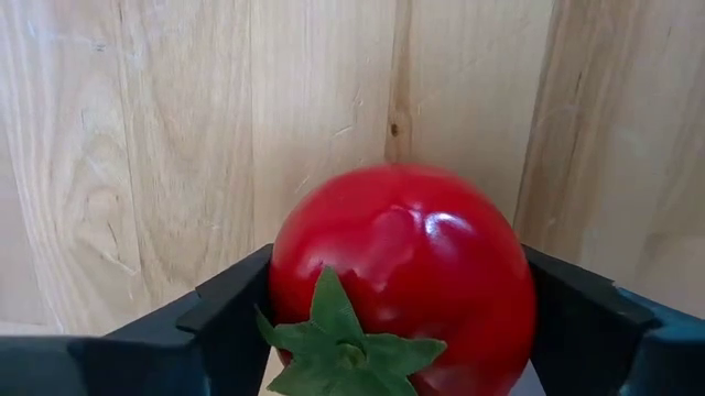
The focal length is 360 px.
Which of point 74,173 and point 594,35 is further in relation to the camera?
point 74,173

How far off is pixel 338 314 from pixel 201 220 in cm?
8.6

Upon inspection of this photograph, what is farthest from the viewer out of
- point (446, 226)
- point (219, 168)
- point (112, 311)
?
point (112, 311)

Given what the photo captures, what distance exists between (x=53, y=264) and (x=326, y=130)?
12.7cm

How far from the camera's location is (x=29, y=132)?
0.130 m

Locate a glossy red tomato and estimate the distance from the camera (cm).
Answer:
[402,274], 7.1 cm

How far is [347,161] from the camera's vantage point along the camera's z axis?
0.125 meters

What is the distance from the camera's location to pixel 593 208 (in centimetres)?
12.4

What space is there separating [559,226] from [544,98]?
0.148ft

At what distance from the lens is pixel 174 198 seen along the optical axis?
134 mm

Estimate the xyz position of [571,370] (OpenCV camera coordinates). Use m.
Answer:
(0.044, 0.034, 0.072)

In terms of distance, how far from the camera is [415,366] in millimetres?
69

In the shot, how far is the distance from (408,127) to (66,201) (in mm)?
133

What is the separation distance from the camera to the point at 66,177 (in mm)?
134

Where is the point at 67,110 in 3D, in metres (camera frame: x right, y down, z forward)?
(-0.104, -0.033, 0.127)

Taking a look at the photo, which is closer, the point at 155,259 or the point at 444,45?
the point at 444,45

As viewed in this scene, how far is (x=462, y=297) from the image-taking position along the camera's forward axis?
0.235ft

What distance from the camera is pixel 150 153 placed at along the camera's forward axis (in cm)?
13.0
